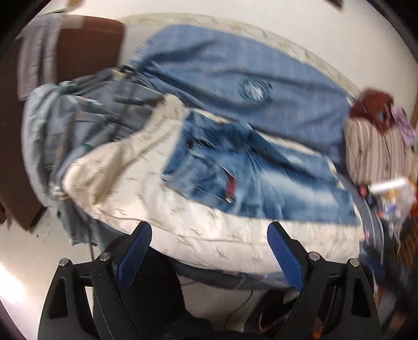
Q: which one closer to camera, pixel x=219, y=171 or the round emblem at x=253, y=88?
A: Pixel x=219, y=171.
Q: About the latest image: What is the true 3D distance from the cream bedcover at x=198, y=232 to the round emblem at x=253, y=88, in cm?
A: 61 cm.
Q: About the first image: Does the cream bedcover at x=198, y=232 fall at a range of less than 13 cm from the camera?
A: No.
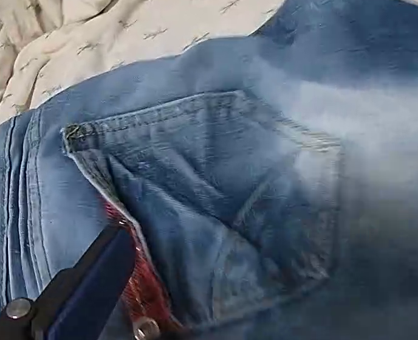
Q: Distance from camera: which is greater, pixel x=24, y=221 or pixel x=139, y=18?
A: Pixel x=139, y=18.
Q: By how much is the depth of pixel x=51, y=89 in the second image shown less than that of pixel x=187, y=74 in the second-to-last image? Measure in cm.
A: 26 cm.
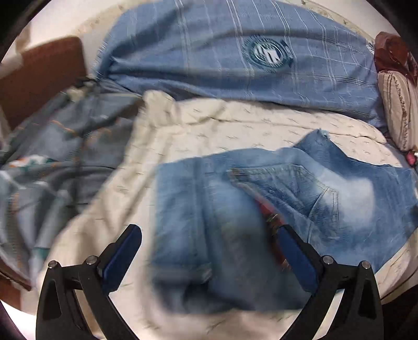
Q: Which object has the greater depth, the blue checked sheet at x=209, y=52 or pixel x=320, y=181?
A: The blue checked sheet at x=209, y=52.
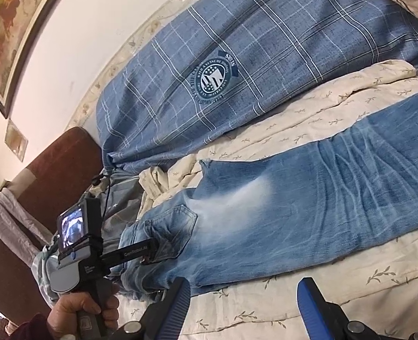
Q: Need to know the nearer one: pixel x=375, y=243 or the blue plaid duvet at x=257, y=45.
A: Pixel x=375, y=243.
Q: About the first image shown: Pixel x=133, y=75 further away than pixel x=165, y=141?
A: Yes.
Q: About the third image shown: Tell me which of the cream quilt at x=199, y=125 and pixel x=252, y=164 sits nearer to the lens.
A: Pixel x=252, y=164.
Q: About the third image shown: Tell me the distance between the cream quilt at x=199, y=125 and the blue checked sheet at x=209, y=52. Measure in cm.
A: 24 cm.
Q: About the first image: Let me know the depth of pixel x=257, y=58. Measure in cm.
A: 53 cm.
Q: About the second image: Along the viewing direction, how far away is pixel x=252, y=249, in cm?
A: 15 cm.
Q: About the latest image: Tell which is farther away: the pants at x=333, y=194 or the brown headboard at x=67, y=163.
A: The brown headboard.
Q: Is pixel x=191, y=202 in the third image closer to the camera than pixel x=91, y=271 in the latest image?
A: Yes.
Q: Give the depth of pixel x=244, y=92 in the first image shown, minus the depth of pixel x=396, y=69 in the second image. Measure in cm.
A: 41 cm.
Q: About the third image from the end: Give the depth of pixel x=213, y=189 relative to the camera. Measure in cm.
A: 16 cm.
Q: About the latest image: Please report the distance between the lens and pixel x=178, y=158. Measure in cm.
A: 71 cm.
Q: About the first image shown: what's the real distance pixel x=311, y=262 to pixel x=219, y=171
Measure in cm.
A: 28 cm.
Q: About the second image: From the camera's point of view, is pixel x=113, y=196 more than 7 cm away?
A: Yes.
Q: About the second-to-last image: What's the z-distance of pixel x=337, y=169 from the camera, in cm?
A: 19 cm.
